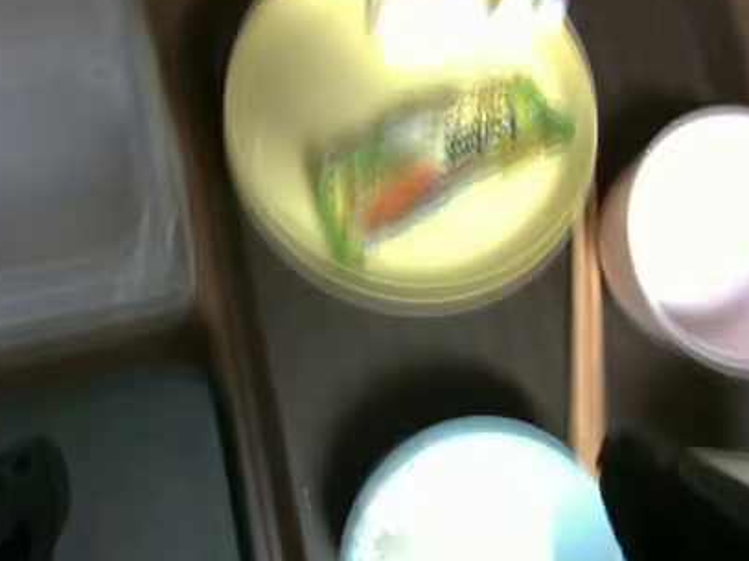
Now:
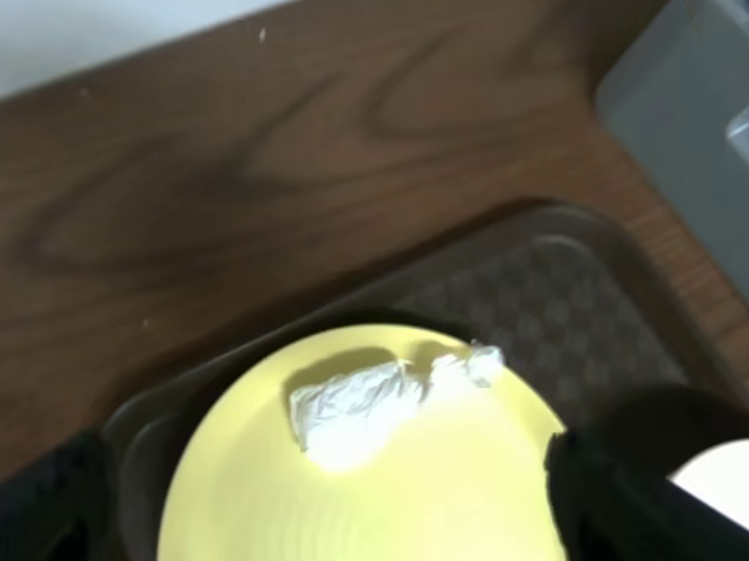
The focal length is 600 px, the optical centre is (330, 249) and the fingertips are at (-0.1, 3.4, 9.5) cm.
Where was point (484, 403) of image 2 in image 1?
[535, 56]
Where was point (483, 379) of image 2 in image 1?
[545, 21]
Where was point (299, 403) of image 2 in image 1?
out of view
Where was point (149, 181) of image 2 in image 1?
out of view
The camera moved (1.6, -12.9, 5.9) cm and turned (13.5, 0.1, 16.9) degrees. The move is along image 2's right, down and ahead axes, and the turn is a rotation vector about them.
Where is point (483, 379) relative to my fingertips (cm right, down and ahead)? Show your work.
In image 1: (545, 21)
Lens distortion: small
Corrected for the turn = (545, 21) rotated by (-13.5, -0.1, -16.9) degrees = (479, 123)
Parallax in y = 123 - 379 = -256 px
Pixels from centre = 123 - 249 = -126 px
Depth = (focal length * move down - pixels from centre * move ahead) / parallax = (600 * (-12.9) - (-126) * 5.9) / (-256) = (-7740 - (-743.4)) / (-256) = -6996.6 / (-256) = 27.3 cm
Right of the camera = (x - centre x) * depth / focal length = (483 - 330) * 27.3 / 600 = 7.0 cm
Down from the camera = (y - centre y) * depth / focal length = (379 - 249) * 27.3 / 600 = 5.9 cm
Offset = (right, down, depth) - fingertips = (7.0, 5.9, 27.3) - (-0.1, 3.4, 9.5) = (7.1, 2.5, 17.8) cm
Between the fingers? no
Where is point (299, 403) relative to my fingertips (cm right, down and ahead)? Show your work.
In image 1: out of view, so can't triangulate
Depth by eye ~ 26.1 cm
Right of the camera = (x - centre x) * depth / focal length = (299 - 330) * 26.1 / 600 = -1.3 cm
Down from the camera = (y - centre y) * depth / focal length = (403 - 249) * 26.1 / 600 = 6.7 cm
Offset = (right, down, depth) - fingertips = (-1.3, 6.7, 26.1) - (-0.1, 3.4, 9.5) = (-1.2, 3.3, 16.6) cm
Between the fingers? no
